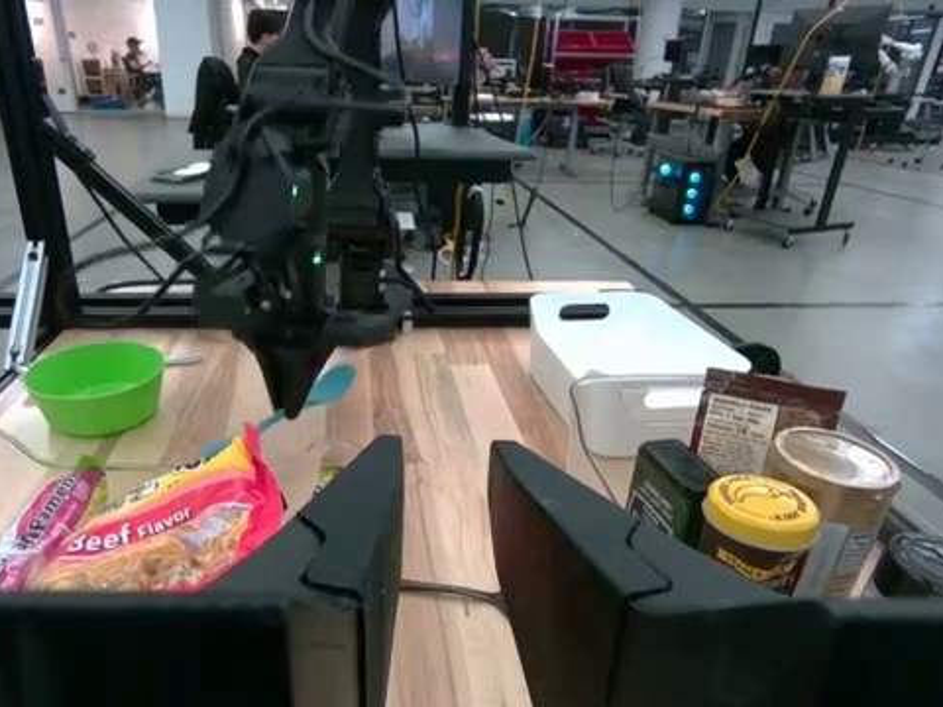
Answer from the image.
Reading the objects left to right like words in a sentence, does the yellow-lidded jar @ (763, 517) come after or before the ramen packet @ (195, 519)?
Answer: after
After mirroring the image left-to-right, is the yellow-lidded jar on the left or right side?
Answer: left
